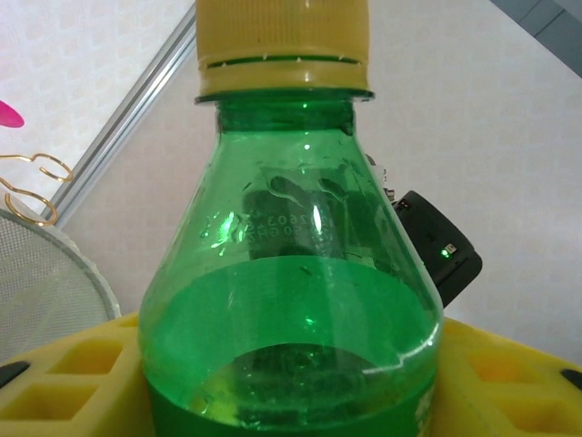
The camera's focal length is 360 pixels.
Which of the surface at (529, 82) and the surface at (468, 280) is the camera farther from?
The surface at (529, 82).
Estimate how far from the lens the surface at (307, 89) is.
Approximately 6.7 cm.
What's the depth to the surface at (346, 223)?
Approximately 6.7 cm.
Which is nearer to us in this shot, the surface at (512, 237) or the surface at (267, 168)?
The surface at (267, 168).
